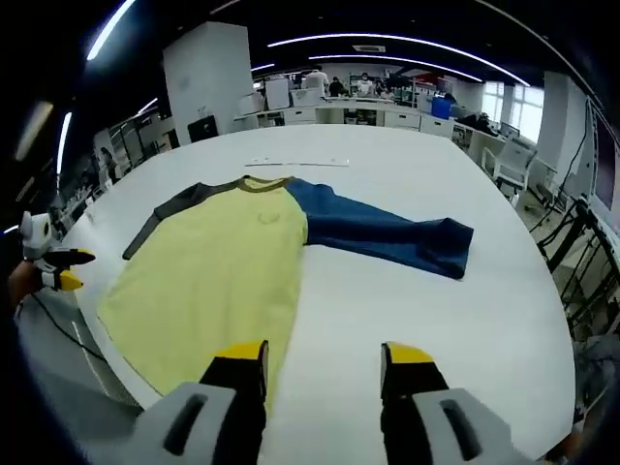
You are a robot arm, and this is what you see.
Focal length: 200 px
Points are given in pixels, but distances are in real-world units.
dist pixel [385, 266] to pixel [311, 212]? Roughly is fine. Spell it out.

fourteen centimetres

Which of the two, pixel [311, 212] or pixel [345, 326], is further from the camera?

pixel [311, 212]

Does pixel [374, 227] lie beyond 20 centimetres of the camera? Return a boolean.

true

